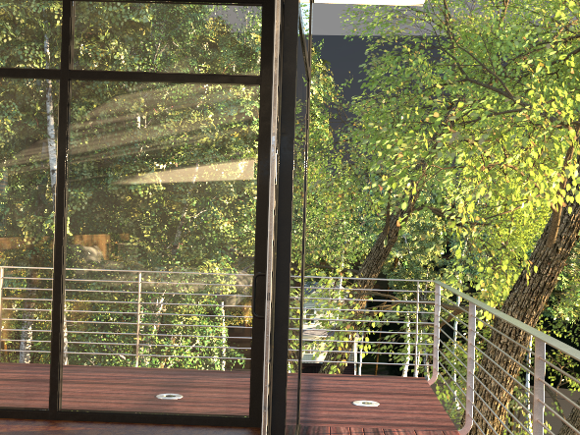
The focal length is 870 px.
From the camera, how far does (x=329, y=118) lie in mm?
16934

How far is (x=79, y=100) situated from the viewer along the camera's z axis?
16.7ft

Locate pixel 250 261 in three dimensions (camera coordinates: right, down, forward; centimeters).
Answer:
(-23, 26, 503)

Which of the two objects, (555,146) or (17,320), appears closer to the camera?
(17,320)

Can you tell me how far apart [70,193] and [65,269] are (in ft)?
1.44

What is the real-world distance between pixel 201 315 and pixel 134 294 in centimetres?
41

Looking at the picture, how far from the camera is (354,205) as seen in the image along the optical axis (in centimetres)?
1305

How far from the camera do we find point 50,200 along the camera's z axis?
16.7 feet

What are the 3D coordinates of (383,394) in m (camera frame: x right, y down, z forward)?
(0.65, 1.24, 6.07)

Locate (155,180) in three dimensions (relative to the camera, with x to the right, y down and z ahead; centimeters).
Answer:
(-78, -22, 506)

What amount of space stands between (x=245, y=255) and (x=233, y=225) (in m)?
0.19

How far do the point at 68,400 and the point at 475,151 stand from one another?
3.37m

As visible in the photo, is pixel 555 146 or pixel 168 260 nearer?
pixel 168 260

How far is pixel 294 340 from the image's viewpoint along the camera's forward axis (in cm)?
405

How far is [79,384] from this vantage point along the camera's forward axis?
507 centimetres

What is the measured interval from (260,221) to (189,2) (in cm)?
134

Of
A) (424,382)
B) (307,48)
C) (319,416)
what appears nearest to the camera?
(307,48)

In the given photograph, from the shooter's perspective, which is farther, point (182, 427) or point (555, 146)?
point (555, 146)

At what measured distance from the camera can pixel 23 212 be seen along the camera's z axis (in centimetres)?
510

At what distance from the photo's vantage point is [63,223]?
16.7 ft

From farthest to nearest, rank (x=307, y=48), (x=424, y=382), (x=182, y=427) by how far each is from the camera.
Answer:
1. (x=424, y=382)
2. (x=182, y=427)
3. (x=307, y=48)

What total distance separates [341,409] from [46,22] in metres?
2.96

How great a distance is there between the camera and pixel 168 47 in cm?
507
